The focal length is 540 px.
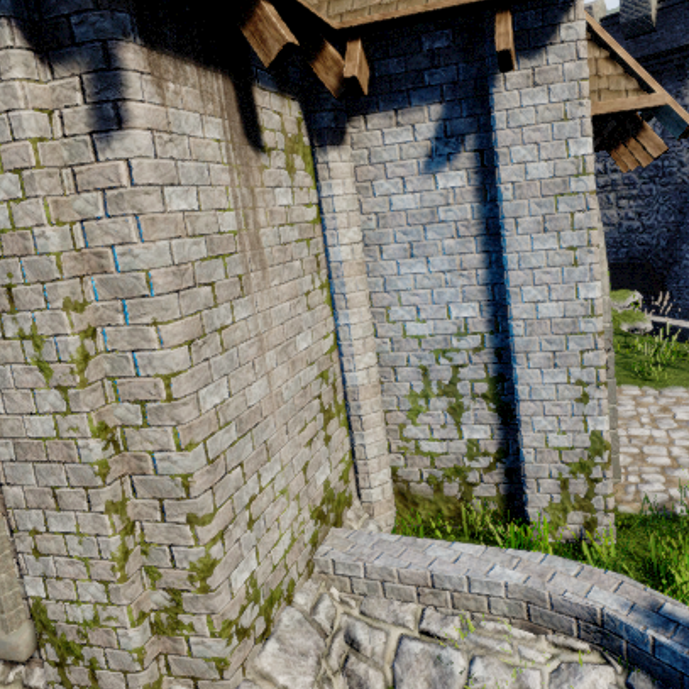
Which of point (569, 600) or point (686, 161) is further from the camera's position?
point (686, 161)

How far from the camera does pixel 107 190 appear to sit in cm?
381

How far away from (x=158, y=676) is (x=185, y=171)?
3.88 meters

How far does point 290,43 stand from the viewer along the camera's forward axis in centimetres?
411

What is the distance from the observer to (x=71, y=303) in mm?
3962

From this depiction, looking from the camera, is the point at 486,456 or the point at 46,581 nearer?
the point at 46,581

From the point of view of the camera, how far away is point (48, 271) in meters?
3.91

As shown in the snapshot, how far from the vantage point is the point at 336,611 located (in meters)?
5.77

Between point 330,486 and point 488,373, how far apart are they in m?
2.20

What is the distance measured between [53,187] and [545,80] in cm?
441

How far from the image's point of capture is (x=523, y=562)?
203 inches

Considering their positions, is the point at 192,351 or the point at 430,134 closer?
the point at 192,351

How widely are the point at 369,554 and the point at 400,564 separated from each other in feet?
1.24

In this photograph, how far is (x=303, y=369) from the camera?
5.80 metres

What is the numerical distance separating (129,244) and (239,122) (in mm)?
1641

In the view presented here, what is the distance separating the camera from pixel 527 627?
5016 millimetres

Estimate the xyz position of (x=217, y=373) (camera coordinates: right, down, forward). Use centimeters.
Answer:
(-95, 20, 445)

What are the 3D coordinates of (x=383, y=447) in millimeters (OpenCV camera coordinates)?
(526, 1241, 6869)

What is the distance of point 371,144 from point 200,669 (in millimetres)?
5150

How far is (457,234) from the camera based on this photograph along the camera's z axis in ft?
19.5

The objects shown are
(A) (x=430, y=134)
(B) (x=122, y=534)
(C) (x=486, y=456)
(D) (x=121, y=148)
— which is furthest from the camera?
(C) (x=486, y=456)

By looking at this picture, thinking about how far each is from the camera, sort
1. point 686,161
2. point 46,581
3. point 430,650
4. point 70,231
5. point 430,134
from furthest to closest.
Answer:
point 686,161, point 430,134, point 430,650, point 46,581, point 70,231

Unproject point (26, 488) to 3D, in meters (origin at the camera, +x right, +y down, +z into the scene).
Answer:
(-2.30, 1.02, 4.52)
